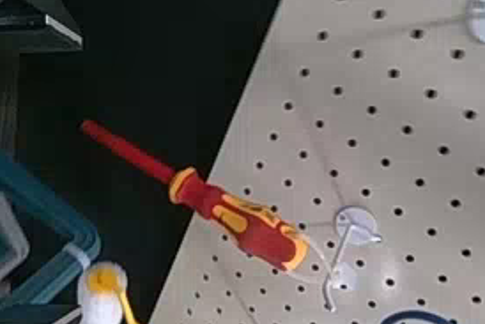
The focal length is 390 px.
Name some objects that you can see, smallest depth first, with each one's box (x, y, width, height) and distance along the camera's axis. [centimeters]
1. red yellow screwdriver: [81, 120, 229, 151], 24.1 cm
2. white pegboard hook: [322, 207, 60, 105], 31.1 cm

